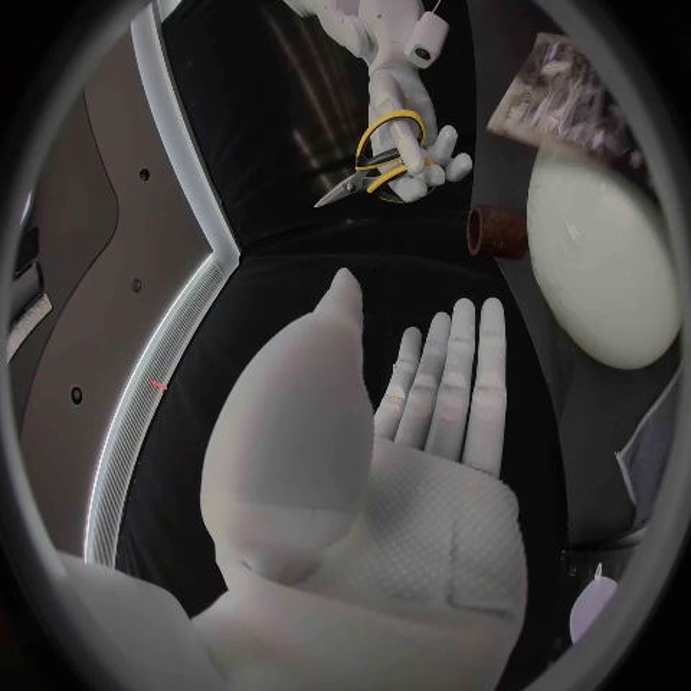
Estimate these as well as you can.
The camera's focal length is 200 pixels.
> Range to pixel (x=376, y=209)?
Around 107.6 centimetres.
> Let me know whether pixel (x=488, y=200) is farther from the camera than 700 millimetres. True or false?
False.
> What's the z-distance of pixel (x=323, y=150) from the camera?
90.9 centimetres, roughly.
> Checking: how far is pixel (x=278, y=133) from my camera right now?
Estimated at 85.4 centimetres.
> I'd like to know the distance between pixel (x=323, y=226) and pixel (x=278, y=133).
Around 58.1 centimetres.
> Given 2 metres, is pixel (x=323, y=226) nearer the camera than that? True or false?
True.
